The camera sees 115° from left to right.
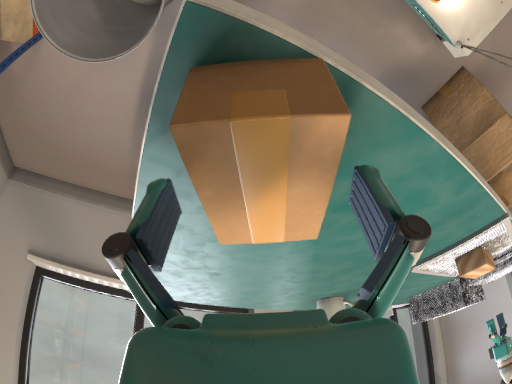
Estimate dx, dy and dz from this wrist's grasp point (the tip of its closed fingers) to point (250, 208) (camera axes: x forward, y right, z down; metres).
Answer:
(0.008, -0.007, 0.011)

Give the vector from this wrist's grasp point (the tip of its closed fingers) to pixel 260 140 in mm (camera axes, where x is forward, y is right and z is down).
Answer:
(-34, -2, -19)

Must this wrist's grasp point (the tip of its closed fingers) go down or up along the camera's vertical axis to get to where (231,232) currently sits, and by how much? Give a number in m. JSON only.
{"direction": "down", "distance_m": 0.028}

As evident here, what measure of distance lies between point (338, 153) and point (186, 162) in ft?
0.223

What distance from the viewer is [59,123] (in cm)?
100.5

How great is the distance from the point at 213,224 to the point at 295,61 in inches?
4.22

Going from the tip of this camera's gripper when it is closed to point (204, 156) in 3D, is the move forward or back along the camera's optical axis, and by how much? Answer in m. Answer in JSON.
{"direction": "back", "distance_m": 0.028}

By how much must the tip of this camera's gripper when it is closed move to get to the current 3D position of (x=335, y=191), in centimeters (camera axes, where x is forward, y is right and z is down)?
(8.7, 6.8, 0.1)

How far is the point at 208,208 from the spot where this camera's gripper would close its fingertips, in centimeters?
3.3

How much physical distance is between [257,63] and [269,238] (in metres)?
0.114

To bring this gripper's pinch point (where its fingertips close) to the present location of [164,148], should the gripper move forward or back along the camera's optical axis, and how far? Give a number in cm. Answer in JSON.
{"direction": "forward", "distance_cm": 3.8}

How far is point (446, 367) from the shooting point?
6.597 ft

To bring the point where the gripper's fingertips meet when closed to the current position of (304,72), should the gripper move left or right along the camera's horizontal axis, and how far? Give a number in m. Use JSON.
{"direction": "right", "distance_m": 0.019}

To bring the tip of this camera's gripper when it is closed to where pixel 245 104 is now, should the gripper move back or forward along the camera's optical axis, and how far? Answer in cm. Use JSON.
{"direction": "back", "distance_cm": 3.8}

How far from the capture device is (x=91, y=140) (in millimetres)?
1125

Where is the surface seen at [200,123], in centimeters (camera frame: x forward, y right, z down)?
(9.4, -2.1, -2.6)

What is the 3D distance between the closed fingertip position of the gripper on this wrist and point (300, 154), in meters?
0.034

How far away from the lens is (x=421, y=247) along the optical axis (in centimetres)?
8.4

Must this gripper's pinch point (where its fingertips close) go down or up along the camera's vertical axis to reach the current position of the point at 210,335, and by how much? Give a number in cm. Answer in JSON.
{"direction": "down", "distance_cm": 3.5}

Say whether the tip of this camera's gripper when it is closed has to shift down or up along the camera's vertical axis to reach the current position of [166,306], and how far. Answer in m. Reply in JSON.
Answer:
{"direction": "down", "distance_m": 0.040}
